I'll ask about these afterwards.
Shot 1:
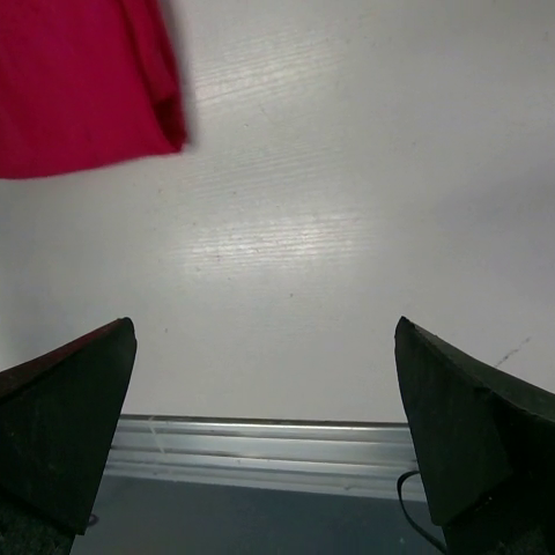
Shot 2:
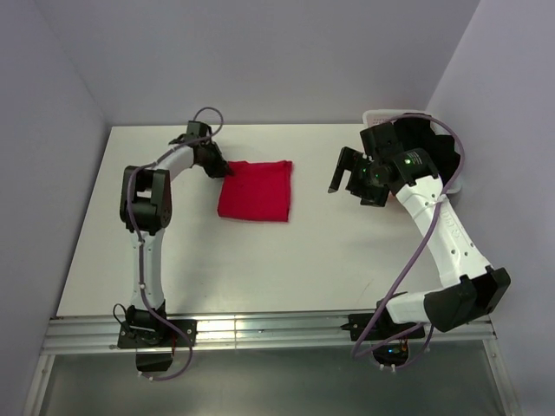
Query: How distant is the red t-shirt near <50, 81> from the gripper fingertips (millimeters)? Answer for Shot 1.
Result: 356 mm
